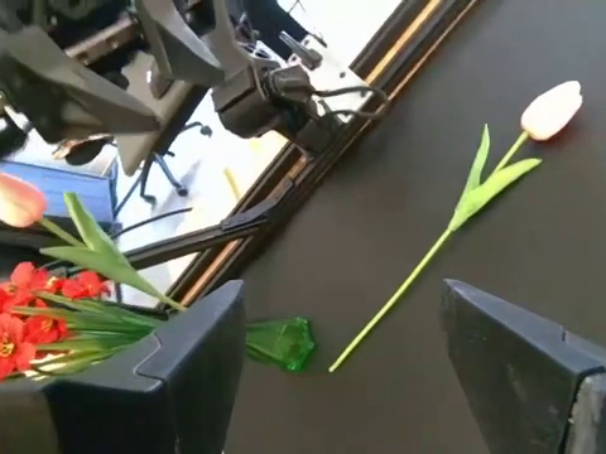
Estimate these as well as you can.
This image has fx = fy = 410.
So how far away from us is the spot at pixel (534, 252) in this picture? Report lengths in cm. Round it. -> About 33 centimeters.
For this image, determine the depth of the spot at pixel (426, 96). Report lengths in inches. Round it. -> About 18 inches.
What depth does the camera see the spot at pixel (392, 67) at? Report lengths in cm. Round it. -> About 48 centimeters.
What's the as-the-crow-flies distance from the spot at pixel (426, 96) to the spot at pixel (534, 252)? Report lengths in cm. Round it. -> About 21 centimeters.
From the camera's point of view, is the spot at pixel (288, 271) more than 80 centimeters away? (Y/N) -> N.
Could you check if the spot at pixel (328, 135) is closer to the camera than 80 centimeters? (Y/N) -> Y.
